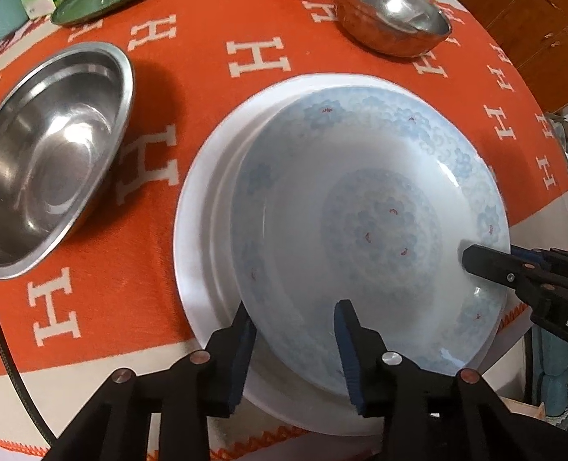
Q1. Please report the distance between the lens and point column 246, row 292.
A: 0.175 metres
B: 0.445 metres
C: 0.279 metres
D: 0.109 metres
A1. D

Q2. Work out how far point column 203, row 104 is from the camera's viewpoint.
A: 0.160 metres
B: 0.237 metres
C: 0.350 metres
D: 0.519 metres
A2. A

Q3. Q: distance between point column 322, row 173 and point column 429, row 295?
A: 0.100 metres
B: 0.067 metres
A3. A

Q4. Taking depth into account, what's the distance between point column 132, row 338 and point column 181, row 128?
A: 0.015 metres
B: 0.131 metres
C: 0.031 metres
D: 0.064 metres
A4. B

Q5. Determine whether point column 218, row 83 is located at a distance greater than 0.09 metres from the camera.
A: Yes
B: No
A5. A

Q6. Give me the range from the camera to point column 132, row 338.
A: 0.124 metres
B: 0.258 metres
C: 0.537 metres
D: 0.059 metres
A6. A

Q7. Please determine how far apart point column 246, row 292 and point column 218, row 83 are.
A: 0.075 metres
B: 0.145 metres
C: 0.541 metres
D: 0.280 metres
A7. B

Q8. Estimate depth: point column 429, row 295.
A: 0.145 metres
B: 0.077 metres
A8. A

